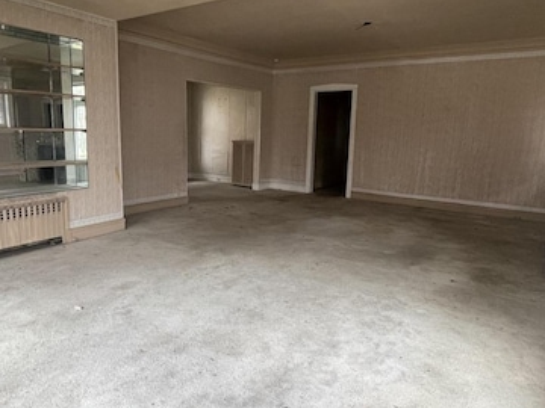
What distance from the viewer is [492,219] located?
20.8 ft

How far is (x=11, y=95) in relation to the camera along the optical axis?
3904 millimetres

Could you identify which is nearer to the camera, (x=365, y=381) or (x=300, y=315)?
(x=365, y=381)

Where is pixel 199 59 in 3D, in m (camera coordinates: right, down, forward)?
(-1.31, -2.58, 6.70)

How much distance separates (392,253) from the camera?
436 cm

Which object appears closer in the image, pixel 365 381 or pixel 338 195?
pixel 365 381

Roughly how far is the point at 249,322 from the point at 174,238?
7.48 ft

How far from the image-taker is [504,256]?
440cm

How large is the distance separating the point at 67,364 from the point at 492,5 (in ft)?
17.4

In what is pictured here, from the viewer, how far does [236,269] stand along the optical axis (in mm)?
3702

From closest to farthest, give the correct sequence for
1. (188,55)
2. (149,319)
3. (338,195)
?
1. (149,319)
2. (188,55)
3. (338,195)

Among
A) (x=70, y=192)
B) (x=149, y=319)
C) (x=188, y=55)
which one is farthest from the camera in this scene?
(x=188, y=55)

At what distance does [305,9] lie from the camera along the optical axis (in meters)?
4.69

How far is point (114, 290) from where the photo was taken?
10.3ft

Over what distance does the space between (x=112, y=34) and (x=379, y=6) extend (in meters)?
3.23

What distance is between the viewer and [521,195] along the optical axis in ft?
20.8

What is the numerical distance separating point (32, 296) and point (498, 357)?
3.30 meters

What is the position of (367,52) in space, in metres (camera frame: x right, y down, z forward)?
(1.77, -2.88, 7.16)

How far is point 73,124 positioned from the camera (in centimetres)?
444

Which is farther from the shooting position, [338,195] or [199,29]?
[338,195]

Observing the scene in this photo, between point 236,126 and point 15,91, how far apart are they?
17.7 feet

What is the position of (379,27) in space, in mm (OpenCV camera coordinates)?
(1524, -2544, 5444)

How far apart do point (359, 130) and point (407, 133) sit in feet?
3.10
